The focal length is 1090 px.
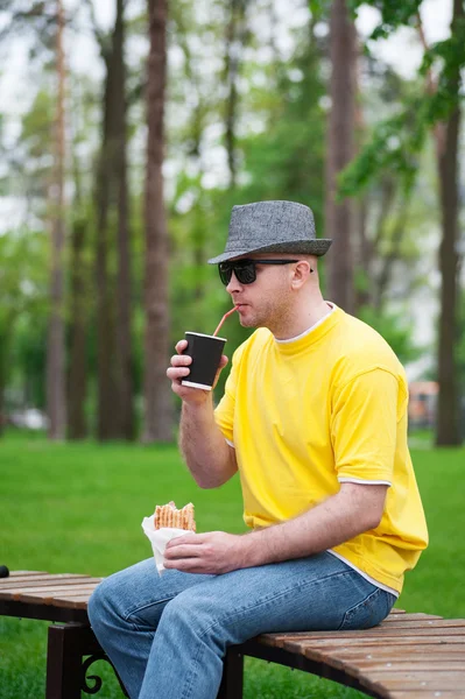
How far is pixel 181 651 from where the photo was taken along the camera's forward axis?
3281mm

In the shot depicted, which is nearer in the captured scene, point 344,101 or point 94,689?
point 94,689

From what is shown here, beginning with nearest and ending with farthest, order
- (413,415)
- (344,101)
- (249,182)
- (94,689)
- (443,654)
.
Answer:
(443,654)
(94,689)
(344,101)
(249,182)
(413,415)

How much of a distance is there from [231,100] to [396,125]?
21219mm

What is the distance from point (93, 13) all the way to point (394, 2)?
19.1m

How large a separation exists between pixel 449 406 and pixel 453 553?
45.1 feet

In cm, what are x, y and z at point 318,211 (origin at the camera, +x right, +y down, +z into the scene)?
(210, -337, 2662)

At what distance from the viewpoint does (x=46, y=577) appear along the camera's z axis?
4707mm

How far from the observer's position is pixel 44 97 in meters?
35.9

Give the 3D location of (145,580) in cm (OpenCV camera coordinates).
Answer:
(-30, 80, 379)

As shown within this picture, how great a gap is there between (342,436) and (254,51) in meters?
28.9

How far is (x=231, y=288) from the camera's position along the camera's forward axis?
3756 millimetres

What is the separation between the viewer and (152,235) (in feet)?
68.2

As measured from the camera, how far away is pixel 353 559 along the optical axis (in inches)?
141

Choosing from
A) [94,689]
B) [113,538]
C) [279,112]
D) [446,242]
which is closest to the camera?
[94,689]

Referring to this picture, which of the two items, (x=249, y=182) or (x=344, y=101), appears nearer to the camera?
(x=344, y=101)

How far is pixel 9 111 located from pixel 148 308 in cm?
1569

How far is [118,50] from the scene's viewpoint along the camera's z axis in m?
26.2

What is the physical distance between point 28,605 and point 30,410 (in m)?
70.6

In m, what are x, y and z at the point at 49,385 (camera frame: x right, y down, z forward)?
(-5.85, 1.14, 34.94)

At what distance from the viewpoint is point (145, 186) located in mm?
20984

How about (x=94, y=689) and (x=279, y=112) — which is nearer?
(x=94, y=689)

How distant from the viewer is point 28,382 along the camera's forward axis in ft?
188
